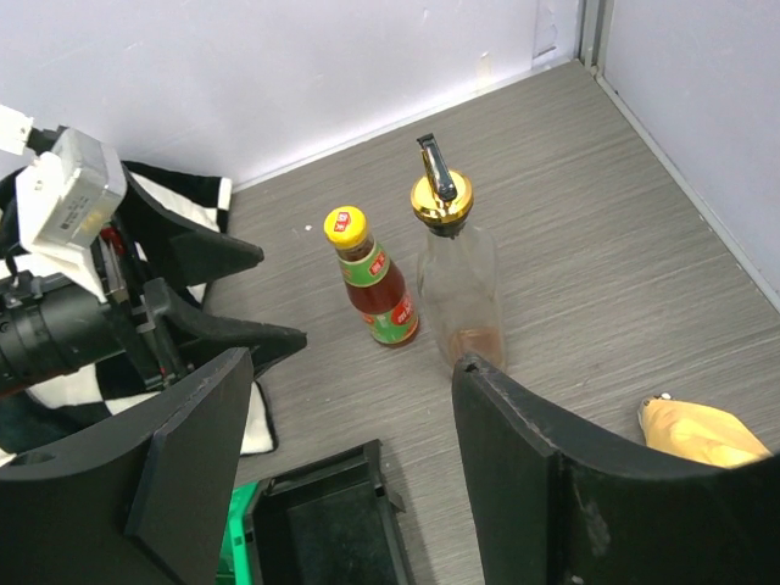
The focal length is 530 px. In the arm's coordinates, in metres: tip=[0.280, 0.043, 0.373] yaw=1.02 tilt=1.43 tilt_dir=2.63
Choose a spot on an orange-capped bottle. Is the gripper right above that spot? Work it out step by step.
Orange-capped bottle: pixel (377, 289)
Spot straight below the gripper: (476, 533)
Error right in the image ≈ -0.048 m
Error up in the image ≈ 0.178 m
Image right, in the arm's axes = (cos(yaw), sin(yaw)) = (cos(1.02), sin(1.02)) = (0.523, 0.852)
Image up, in the arm's axes = (-sin(yaw), cos(yaw)) = (-0.852, 0.523)
Move = error right · image right + error up · image up = -0.048 · (0.523, 0.852) + 0.178 · (-0.852, 0.523) = (-0.177, 0.052) m
Goal = tip + move = (0.280, 0.043) + (-0.177, 0.052) = (0.103, 0.095) m
Distance to move = √((-0.177)² + 0.052²) = 0.184 m
Lined up (within 0.02 m)? 0.184 ≥ 0.02, so no
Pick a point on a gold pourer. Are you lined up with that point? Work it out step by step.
Gold pourer: pixel (441, 194)
Spot straight below the gripper: (476, 533)
Error right in the image ≈ 0.027 m (as if seen from straight overhead; perspective puts the point's pixel left of the landing spot)
Error up in the image ≈ 0.123 m
Image right, in the arm's axes = (cos(yaw), sin(yaw)) = (cos(1.02), sin(1.02)) = (0.523, 0.852)
Image up, in the arm's axes = (-sin(yaw), cos(yaw)) = (-0.852, 0.523)
Move = error right · image right + error up · image up = 0.027 · (0.523, 0.852) + 0.123 · (-0.852, 0.523) = (-0.091, 0.087) m
Goal = tip + move = (0.280, 0.043) + (-0.091, 0.087) = (0.189, 0.130) m
Distance to move = √((-0.091)² + 0.087²) = 0.126 m
Lined up (within 0.02 m)? 0.126 ≥ 0.02, so no
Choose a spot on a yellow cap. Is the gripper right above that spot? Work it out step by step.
Yellow cap: pixel (344, 222)
Spot straight below the gripper: (476, 533)
Error right in the image ≈ -0.055 m
Error up in the image ≈ 0.194 m
Image right, in the arm's axes = (cos(yaw), sin(yaw)) = (cos(1.02), sin(1.02)) = (0.523, 0.852)
Image up, in the arm's axes = (-sin(yaw), cos(yaw)) = (-0.852, 0.523)
Move = error right · image right + error up · image up = -0.055 · (0.523, 0.852) + 0.194 · (-0.852, 0.523) = (-0.194, 0.055) m
Goal = tip + move = (0.280, 0.043) + (-0.194, 0.055) = (0.086, 0.098) m
Distance to move = √((-0.194)² + 0.055²) = 0.202 m
Lined up (within 0.02 m)? 0.202 ≥ 0.02, so no
